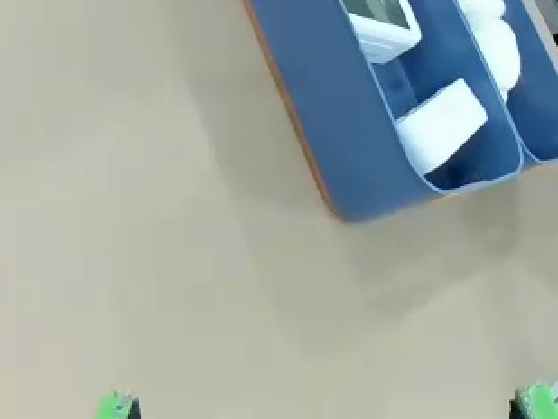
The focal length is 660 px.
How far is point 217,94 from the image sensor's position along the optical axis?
500mm

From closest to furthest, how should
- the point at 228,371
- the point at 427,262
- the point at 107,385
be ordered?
the point at 107,385 < the point at 228,371 < the point at 427,262

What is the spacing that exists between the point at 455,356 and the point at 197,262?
27.9 cm

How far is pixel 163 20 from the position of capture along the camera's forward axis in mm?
489

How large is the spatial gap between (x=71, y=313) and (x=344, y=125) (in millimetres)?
250

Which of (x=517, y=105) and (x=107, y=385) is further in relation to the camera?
(x=517, y=105)

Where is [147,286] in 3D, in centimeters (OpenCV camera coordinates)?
(-8.3, 4.8, 40.5)

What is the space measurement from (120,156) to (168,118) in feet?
0.179

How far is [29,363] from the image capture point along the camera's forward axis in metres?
0.340

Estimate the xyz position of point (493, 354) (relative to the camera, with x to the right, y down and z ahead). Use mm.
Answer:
(214, 145, 618)

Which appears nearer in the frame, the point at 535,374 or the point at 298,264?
the point at 298,264

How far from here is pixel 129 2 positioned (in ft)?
1.554

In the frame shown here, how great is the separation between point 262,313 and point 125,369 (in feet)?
0.378

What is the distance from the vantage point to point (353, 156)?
1.643ft

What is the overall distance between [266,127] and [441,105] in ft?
0.502

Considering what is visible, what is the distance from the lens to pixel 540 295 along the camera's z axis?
721 mm

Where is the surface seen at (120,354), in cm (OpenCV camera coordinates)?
(-9.6, 8.6, 37.8)

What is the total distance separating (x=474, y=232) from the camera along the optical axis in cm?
66.8

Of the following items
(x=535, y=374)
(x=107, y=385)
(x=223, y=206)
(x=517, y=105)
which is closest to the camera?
(x=107, y=385)

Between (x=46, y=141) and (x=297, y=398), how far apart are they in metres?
0.242

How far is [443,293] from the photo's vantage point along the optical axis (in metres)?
0.599

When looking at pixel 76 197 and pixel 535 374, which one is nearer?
pixel 76 197

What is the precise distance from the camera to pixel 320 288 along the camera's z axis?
50.0 cm
